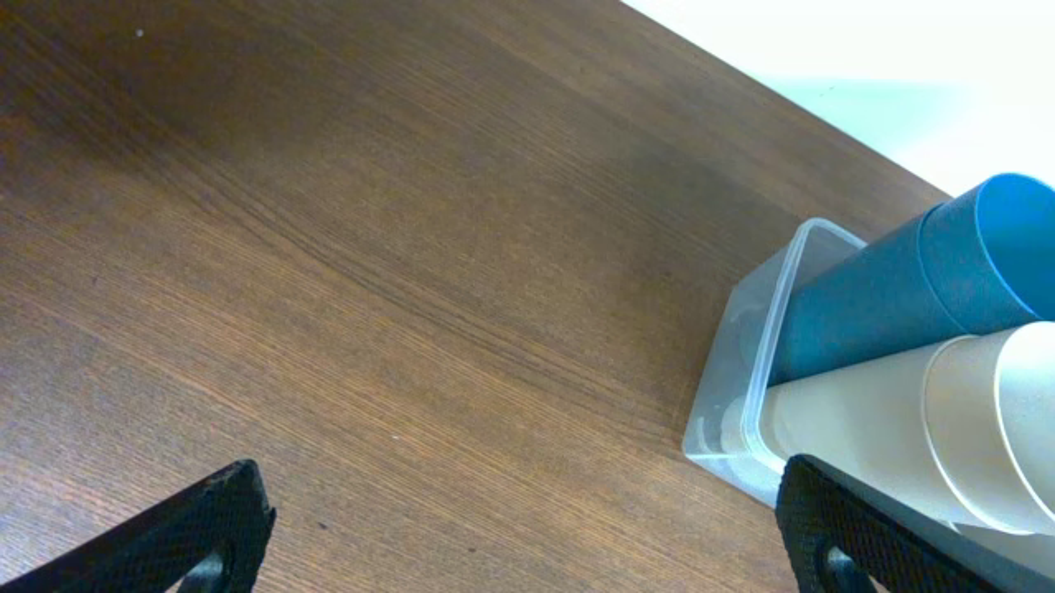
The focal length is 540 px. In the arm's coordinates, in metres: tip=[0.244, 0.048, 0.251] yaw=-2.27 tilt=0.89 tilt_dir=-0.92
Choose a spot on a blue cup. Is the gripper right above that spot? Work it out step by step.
Blue cup: at (965, 246)
Where the gripper would land: (412, 512)
Error right in the image ≈ 0.239 m
Error up in the image ≈ 0.121 m
Image right, in the arm's axes = (cos(yaw), sin(yaw)) = (cos(-2.27), sin(-2.27)) = (-0.644, -0.765)
Image up, in the arm's axes = (-sin(yaw), cos(yaw)) = (0.765, -0.644)
Move = error right · image right + error up · image up = 0.239 · (-0.644, -0.765) + 0.121 · (0.765, -0.644) = (-0.061, -0.261) m
Goal = tip + move = (0.244, 0.048) + (-0.061, -0.261) = (0.183, -0.213) m
Distance to move = √((-0.061)² + (-0.261)²) = 0.268 m
Lined up (within 0.02 m)? 0.268 ≥ 0.02, so no
